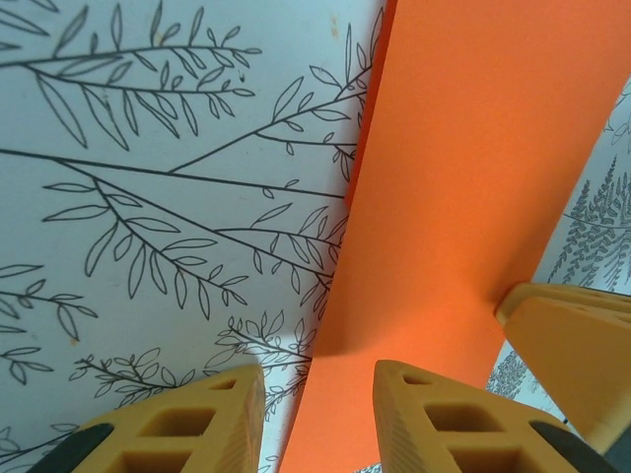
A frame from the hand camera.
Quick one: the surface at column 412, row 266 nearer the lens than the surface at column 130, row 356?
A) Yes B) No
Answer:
B
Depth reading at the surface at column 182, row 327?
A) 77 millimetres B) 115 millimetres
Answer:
A
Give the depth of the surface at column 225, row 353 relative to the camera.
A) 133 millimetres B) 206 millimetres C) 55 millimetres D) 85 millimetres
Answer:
D
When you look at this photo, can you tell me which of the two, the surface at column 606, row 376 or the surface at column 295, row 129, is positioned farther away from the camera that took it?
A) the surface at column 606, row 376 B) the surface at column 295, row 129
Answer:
A
